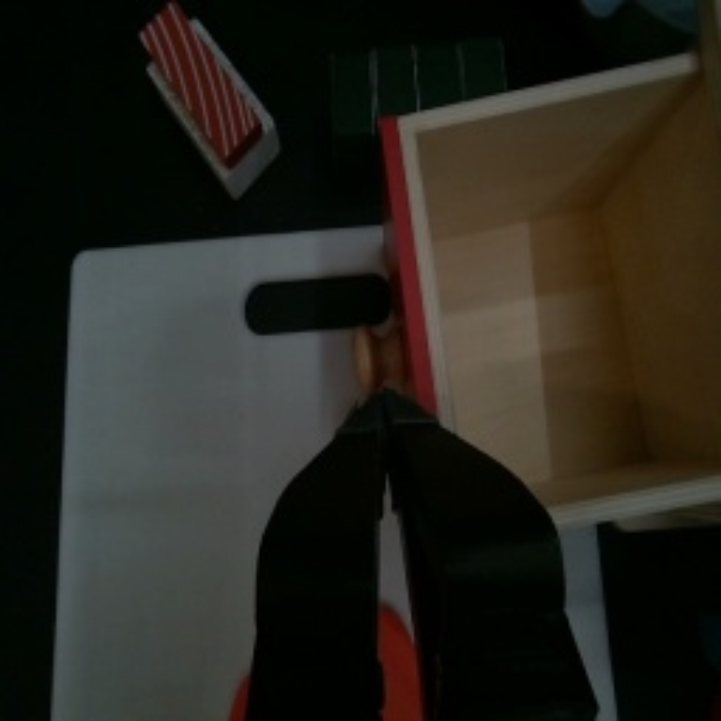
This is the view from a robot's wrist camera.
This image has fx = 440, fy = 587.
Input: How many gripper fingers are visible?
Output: Two
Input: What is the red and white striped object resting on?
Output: A white block-like object
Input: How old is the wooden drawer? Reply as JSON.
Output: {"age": null, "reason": "can't tell from the photo"}
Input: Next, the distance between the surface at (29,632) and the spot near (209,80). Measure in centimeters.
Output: The surface at (29,632) and the spot near (209,80) sit about 23.8cm from each other.
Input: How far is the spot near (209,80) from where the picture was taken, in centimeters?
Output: Relative to the camera, the spot near (209,80) sits at a depth of 23.9cm.
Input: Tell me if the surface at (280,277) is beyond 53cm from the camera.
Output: No
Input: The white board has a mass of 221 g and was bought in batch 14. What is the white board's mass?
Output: The white board's mass is 221 g.
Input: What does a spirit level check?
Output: Whether a surface is level
